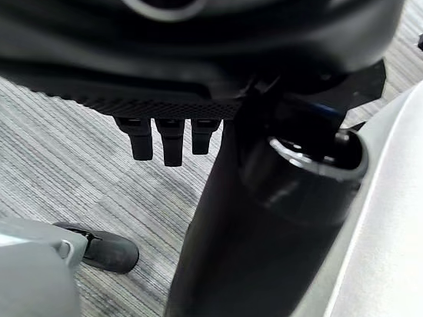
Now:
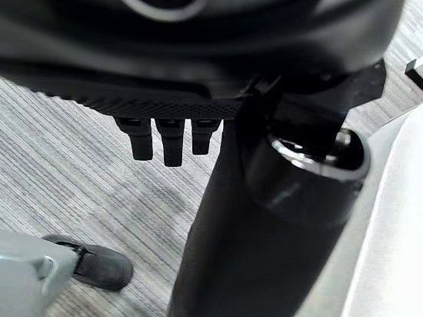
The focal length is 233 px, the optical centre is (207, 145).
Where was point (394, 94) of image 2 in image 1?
[406, 68]
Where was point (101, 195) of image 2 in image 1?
[105, 184]
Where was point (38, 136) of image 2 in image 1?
[43, 130]
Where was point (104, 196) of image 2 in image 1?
[109, 185]
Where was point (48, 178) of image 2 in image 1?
[54, 170]
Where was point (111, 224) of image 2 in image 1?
[117, 211]
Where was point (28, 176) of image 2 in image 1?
[36, 169]
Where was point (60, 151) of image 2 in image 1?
[64, 143]
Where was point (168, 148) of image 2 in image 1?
on the gripper
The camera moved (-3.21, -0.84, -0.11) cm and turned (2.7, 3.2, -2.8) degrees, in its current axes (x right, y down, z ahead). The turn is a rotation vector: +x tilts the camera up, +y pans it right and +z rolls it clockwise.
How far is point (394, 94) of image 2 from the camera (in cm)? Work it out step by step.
Match in image 1: (406, 68)
Lens distortion: small
Without the rotation = (406, 68) rotated by (-2.7, -3.2, 2.8) degrees = (385, 92)
Parallax in x = 385 − 394 = -9 px, too small to triangulate
Depth by eye ≈ 77.2 cm
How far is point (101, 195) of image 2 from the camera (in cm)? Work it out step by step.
Match in image 1: (105, 184)
Lens distortion: small
Without the rotation = (105, 184) rotated by (-2.7, -3.2, 2.8) degrees = (86, 191)
Parallax in x = 86 − 101 = -15 px
Pixels from centre = 86 − 207 = -121 px
Depth = (focal length × move right − pixels from centre × move ahead) ÷ parallax = (233 × (-3.21) − (-121) × (-0.11)) ÷ (-15) = (-747.93 − 13.31) ÷ (-15) = -761.24 ÷ (-15) = 50.7 cm
